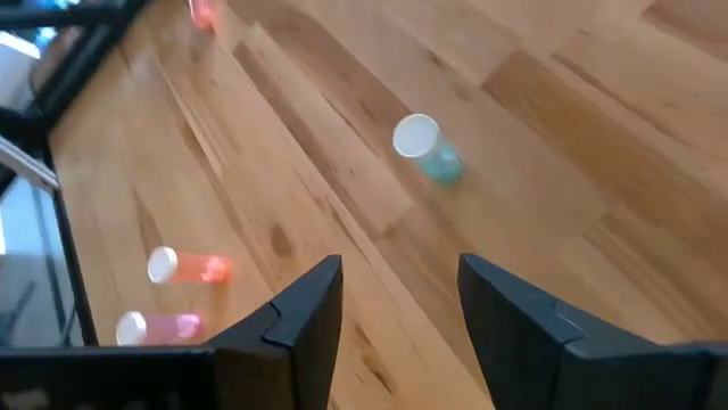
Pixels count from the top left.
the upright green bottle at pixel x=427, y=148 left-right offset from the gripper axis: Right 20 mm.
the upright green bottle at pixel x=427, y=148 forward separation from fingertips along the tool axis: 107 mm.
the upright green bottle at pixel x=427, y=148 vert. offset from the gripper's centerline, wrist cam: Up 13 mm.
